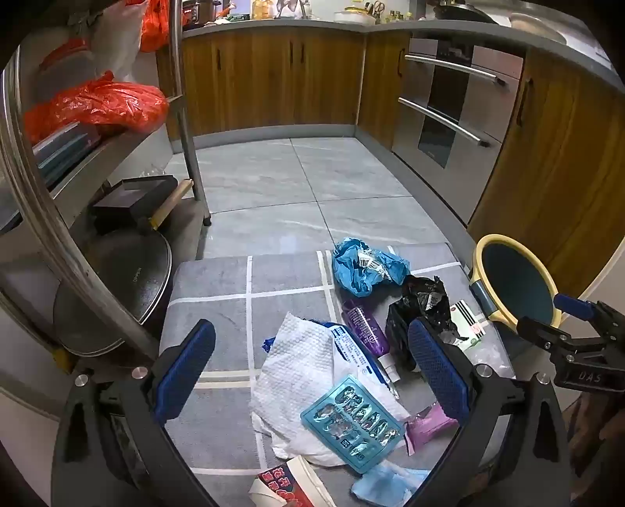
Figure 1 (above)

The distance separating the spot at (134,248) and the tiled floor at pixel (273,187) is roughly 678 mm.
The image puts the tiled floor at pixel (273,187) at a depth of 982 mm.
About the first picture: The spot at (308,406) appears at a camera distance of 211 mm.
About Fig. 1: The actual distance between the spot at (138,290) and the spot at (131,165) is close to 785 mm.
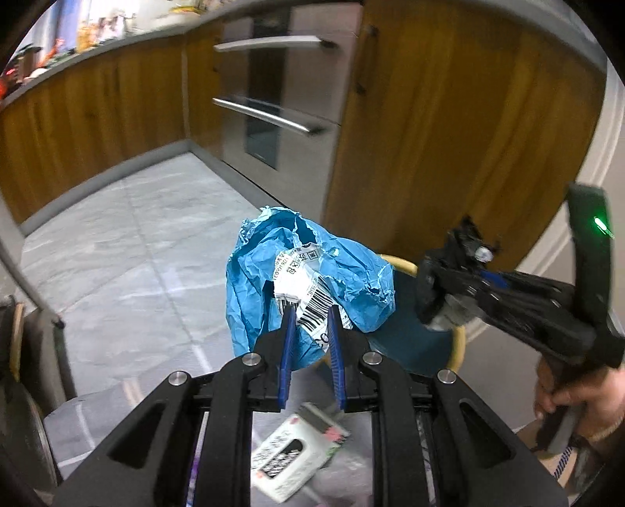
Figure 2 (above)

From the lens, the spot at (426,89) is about 291 mm away.
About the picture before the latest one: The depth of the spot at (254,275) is 368 mm.
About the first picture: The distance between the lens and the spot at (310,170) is 1108 mm.
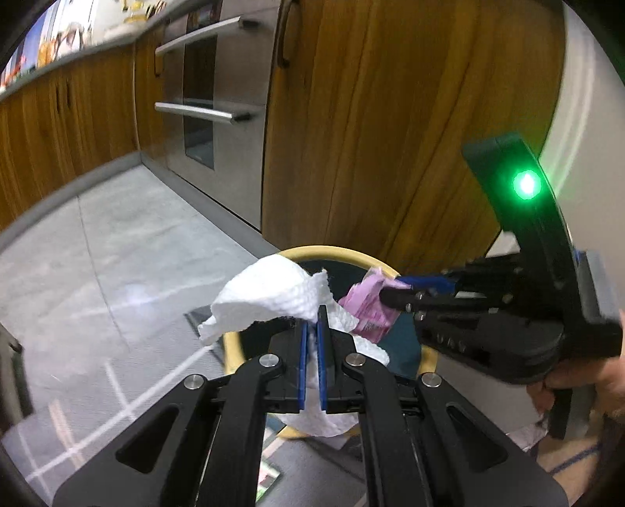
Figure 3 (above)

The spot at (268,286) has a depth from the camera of 125 mm.
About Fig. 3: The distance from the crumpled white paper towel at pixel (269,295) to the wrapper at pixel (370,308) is 110 mm.
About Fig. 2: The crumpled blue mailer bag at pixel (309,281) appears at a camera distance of 134 mm.
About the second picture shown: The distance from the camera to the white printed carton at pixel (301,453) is 206 mm.
